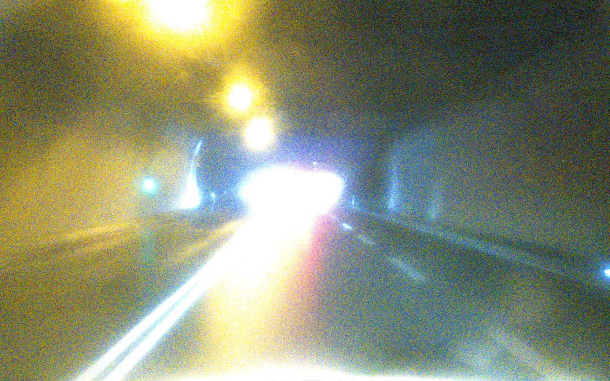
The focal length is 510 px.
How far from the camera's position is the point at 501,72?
48.0 ft

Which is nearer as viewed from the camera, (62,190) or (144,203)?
(62,190)

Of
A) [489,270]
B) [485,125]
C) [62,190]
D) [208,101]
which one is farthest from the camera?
[208,101]

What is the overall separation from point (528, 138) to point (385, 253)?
6.22 meters

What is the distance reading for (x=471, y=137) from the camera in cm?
1984

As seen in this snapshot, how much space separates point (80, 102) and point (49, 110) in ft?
6.07

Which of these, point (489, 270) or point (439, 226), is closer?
point (489, 270)

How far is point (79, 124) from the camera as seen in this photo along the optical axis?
16040 millimetres

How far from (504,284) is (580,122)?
6.00 metres

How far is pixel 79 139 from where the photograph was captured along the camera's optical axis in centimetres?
1644

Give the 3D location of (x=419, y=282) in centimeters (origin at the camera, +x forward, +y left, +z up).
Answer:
(864, -185, -152)

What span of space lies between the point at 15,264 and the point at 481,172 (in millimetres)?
15372

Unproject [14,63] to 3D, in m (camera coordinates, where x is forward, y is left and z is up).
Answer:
(11.78, 6.78, 2.70)

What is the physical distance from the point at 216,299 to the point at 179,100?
15.4 meters

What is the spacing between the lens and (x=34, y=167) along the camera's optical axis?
1372 centimetres

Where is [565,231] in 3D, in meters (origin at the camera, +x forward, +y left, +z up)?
(13.31, -6.64, -1.08)

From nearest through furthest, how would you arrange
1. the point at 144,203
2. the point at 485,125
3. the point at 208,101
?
the point at 485,125
the point at 208,101
the point at 144,203

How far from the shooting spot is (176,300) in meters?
7.15

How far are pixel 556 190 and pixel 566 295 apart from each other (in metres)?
6.87

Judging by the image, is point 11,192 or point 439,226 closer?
point 11,192

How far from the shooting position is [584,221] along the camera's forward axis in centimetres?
1238

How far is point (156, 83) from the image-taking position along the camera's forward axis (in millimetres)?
18406

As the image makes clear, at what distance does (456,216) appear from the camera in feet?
74.4
